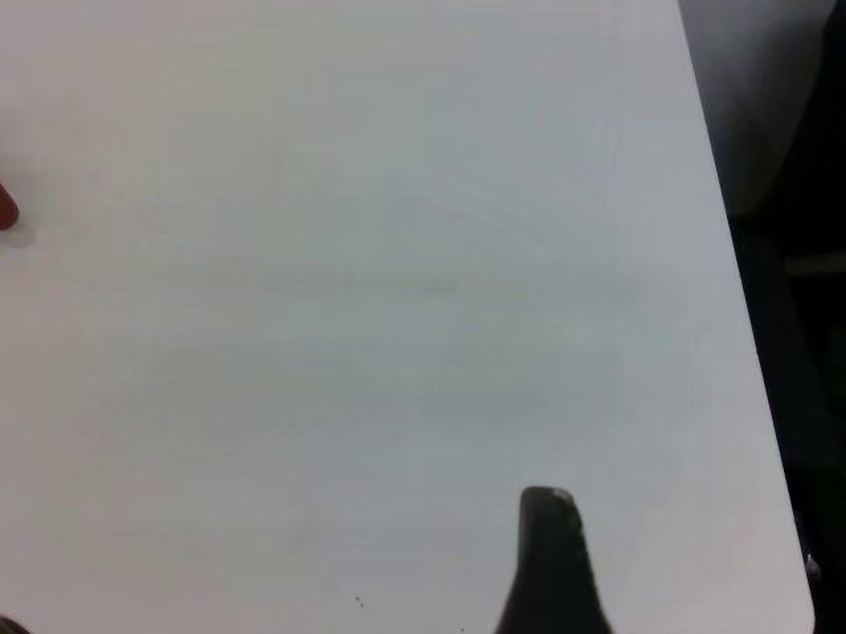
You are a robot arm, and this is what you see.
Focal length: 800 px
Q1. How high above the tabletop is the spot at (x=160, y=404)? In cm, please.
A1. Approx. 0 cm.

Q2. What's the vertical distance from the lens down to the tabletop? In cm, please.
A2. Approx. 47 cm.

